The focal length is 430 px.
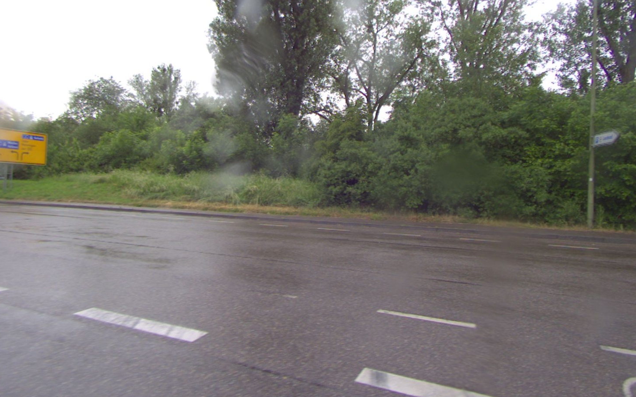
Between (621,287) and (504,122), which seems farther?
(504,122)

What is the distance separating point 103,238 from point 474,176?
1158cm

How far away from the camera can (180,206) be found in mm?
17956

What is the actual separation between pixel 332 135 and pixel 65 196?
13951 mm

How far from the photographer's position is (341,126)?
19091 millimetres

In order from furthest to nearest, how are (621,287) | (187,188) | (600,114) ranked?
(187,188), (600,114), (621,287)

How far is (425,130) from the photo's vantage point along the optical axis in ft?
55.7

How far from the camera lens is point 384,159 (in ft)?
54.8

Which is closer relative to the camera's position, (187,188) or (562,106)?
(562,106)

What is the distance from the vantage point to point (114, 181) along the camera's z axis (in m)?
22.3

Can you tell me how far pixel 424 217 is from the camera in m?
14.8

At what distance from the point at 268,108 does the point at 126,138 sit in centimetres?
1200

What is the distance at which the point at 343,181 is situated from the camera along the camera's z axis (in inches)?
658

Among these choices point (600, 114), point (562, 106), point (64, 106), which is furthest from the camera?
point (64, 106)

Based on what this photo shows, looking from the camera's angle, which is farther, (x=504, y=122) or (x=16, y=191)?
(x=16, y=191)

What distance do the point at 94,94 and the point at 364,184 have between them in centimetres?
4816

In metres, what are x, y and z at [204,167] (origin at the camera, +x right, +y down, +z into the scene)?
(-6.52, -1.69, 24.17)

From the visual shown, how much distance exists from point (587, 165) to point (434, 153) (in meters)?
4.55

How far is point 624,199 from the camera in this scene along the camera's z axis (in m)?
13.8

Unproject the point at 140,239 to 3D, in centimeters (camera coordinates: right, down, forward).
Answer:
(-378, 84, 894)

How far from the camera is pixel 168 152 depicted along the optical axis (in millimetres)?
26622

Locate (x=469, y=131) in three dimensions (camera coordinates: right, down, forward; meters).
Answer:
(5.24, -2.27, 15.35)

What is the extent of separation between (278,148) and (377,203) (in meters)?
8.48
